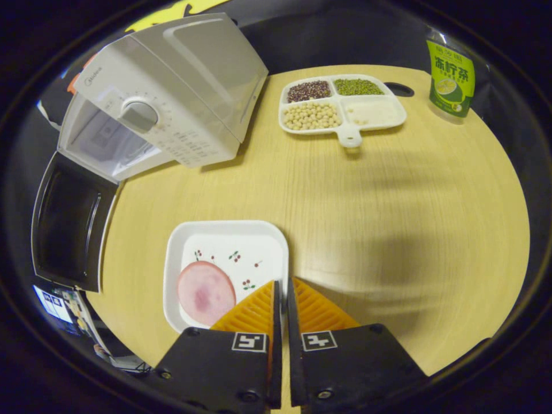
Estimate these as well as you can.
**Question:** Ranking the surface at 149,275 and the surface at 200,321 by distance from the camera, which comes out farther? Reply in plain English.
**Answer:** The surface at 149,275 is further away.

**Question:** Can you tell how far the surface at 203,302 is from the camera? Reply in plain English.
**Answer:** I'd say 14.7 cm.

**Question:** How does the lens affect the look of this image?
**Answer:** The wide-angle fisheye lens makes the scene look curved, with dark edges around it.

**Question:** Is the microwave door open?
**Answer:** Yes, it is open.

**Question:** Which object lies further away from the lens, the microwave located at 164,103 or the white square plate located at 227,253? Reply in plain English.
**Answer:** I'd go with the white square plate.

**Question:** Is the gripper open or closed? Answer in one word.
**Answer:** Closed

